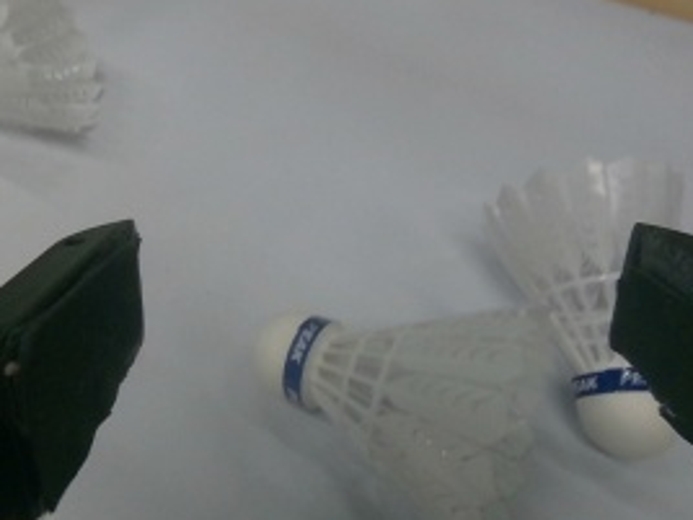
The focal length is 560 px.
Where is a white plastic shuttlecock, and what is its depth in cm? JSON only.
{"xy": [562, 221], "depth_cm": 16.6}
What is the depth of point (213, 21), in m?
0.314
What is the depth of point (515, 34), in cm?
32.1
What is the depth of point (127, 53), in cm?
29.0
